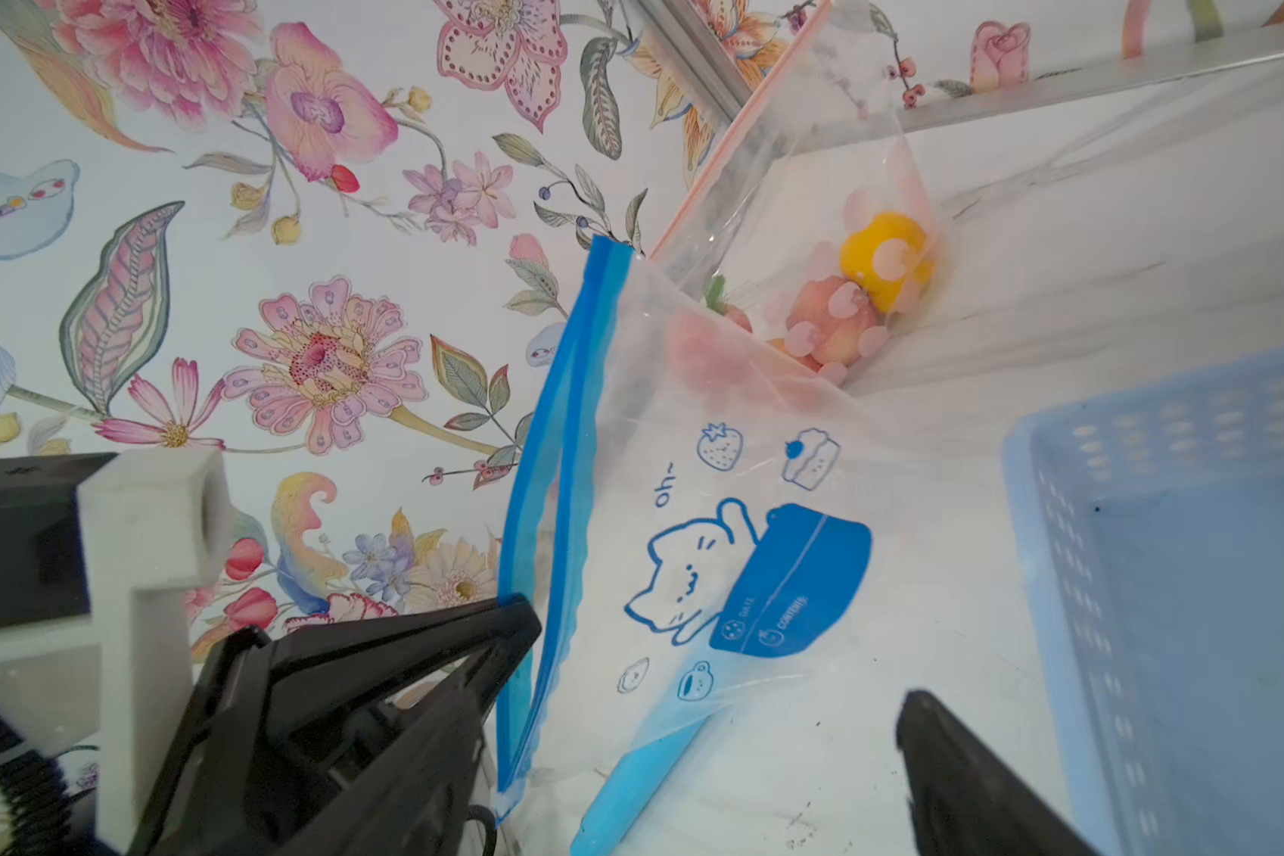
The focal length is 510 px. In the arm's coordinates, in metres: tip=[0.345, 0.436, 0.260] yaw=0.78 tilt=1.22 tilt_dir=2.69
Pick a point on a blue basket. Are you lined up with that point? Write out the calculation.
Blue basket: pixel (1217, 499)
Going straight down, the gripper lands at: (1026, 788)
Offset right in the picture ≈ 0.113 m
Offset up in the picture ≈ 0.098 m
Picture right, in the arm's axes = (cos(yaw), sin(yaw)) = (cos(0.78), sin(0.78)) = (0.711, 0.703)
Picture up, in the arm's axes = (-sin(yaw), cos(yaw)) = (-0.703, 0.711)
Move = offset right × picture right + offset up × picture up = 0.113 × (0.711, 0.703) + 0.098 × (-0.703, 0.711) = (0.011, 0.149) m
New position = tip + move = (0.345, 0.436) + (0.011, 0.149) = (0.356, 0.585) m
Distance to move = √(0.011² + 0.149²) = 0.149 m
Lined up (within 0.02 m)? 0.149 ≥ 0.02, so no
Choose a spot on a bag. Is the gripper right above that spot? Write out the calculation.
Bag: pixel (844, 256)
Going straight down, the gripper lands at: (1026, 788)
Offset right in the picture ≈ 0.008 m (measured in the arm's xy plane; from this camera angle, the point appears left of the landing spot)
Offset up in the picture ≈ 0.269 m
Picture right, in the arm's axes = (cos(yaw), sin(yaw)) = (cos(0.78), sin(0.78)) = (0.711, 0.703)
Picture up, in the arm's axes = (-sin(yaw), cos(yaw)) = (-0.703, 0.711)
Move = offset right × picture right + offset up × picture up = 0.008 × (0.711, 0.703) + 0.269 × (-0.703, 0.711) = (-0.183, 0.197) m
New position = tip + move = (0.345, 0.436) + (-0.183, 0.197) = (0.162, 0.633) m
Distance to move = √((-0.183)² + 0.197²) = 0.269 m
Lined up (within 0.02 m)? 0.269 ≥ 0.02, so no
